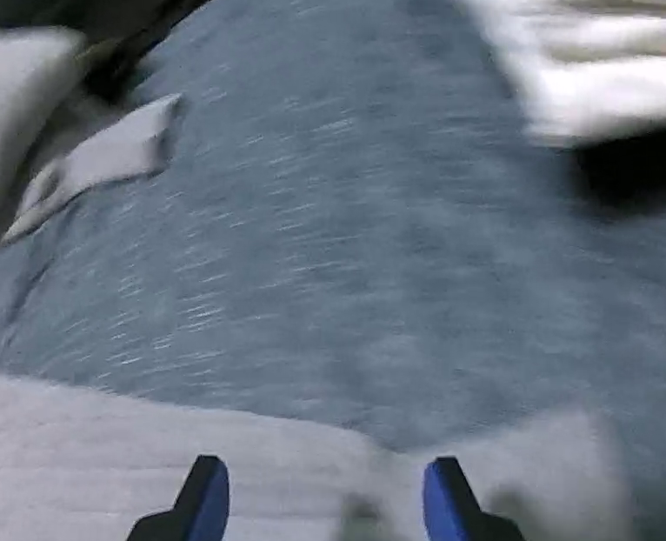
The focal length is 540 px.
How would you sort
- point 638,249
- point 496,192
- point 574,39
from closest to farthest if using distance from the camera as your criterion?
point 574,39
point 638,249
point 496,192

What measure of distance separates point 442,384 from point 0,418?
0.220 metres

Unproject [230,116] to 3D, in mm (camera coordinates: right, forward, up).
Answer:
(-65, 333, 100)

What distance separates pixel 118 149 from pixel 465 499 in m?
0.317

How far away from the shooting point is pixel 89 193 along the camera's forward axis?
12.97 inches

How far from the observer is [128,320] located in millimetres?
260

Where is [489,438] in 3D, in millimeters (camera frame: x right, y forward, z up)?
(55, 176, -58)

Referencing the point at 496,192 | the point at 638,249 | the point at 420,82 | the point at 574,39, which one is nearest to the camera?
the point at 574,39

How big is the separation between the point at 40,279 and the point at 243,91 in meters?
0.179

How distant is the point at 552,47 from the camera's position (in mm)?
158

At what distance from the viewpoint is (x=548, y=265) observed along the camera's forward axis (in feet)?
0.689

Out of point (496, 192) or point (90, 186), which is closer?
point (496, 192)

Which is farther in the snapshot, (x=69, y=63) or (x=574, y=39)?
(x=69, y=63)

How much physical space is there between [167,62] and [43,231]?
0.170m

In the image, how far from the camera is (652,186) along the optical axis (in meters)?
0.215

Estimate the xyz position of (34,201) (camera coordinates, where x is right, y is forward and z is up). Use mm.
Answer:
(-208, 335, 54)

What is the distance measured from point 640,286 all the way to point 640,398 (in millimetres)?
48

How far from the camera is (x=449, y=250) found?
0.229 m

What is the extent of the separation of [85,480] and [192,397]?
0.062 m

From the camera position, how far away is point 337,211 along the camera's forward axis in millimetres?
262

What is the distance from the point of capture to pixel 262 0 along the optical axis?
1.380 ft

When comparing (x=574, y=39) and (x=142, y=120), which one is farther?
(x=142, y=120)

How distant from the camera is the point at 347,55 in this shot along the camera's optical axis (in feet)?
1.111
